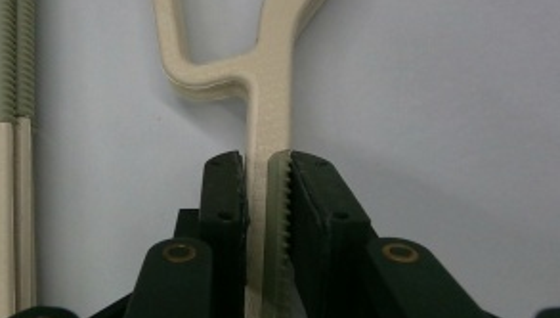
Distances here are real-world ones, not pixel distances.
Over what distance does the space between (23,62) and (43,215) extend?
0.041 metres

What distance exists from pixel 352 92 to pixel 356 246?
0.206 feet

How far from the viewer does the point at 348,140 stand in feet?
0.390

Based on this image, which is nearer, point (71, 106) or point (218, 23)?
point (71, 106)

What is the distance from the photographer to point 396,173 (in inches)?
4.58

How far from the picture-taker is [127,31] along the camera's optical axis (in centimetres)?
13.0

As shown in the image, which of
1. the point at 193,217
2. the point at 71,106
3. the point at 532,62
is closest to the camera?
the point at 193,217

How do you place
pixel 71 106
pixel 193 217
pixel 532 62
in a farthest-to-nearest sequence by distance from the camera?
pixel 532 62, pixel 71 106, pixel 193 217

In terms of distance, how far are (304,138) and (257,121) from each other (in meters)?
0.031

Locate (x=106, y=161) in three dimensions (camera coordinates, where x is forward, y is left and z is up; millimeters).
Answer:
(115, 50, -1)

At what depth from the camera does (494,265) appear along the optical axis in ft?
0.358

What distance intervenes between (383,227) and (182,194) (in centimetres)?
5.3

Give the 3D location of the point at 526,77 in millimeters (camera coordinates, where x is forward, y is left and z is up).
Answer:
(124, -68, 23)

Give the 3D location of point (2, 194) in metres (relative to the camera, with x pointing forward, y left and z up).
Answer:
(0.090, 0.065, -0.008)

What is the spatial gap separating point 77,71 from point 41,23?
0.077 feet

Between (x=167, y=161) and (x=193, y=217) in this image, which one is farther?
(x=167, y=161)

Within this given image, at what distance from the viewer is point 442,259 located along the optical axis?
109mm

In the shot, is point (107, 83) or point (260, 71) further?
point (107, 83)

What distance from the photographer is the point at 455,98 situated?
0.123 m

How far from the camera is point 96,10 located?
0.132m

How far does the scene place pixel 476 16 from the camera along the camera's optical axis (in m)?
0.130

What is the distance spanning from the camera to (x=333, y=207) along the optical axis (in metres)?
0.072
